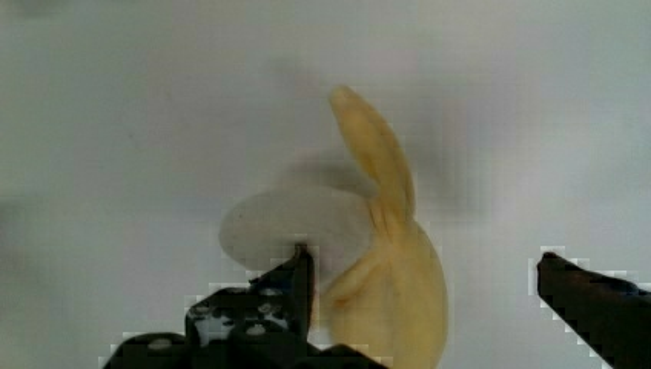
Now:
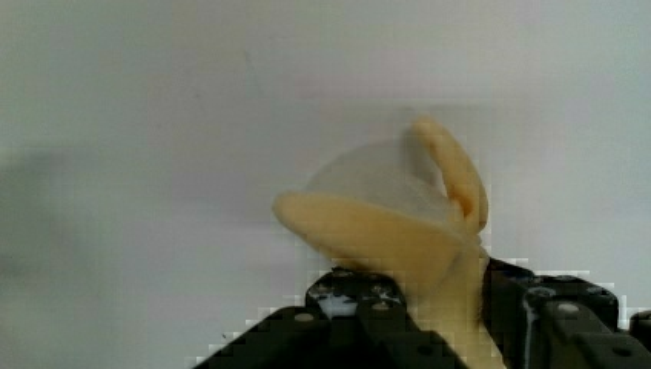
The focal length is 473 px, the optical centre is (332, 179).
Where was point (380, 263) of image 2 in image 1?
moved
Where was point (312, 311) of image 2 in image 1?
on the gripper
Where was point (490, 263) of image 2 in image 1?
on the gripper
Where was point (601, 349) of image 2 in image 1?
on the gripper
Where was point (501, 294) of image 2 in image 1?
on the gripper
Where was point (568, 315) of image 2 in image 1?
on the gripper
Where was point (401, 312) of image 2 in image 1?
on the gripper
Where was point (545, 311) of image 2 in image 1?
on the gripper
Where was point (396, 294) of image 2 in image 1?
on the gripper
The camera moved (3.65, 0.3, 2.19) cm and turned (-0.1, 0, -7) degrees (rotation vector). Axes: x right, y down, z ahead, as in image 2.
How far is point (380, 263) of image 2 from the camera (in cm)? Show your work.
Match in image 1: it moved, so can't triangulate
Estimated depth: about 14.2 cm
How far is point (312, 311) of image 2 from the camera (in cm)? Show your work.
Match in image 1: it moves with the camera, so can't triangulate
Estimated depth: about 11.0 cm
